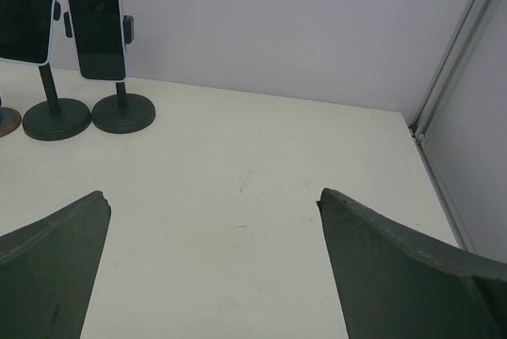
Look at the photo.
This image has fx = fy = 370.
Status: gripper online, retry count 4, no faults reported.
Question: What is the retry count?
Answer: 4

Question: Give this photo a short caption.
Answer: Gripper over a mostly bare white table

Question: Sideways, where's the white-cased phone located at (x=96, y=27) compared to the fingertips, in cm? Just the number. Count right as positive.
Answer: -16.9

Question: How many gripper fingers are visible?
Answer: There are two gripper fingers in view.

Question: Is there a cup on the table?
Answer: No, there isn't.

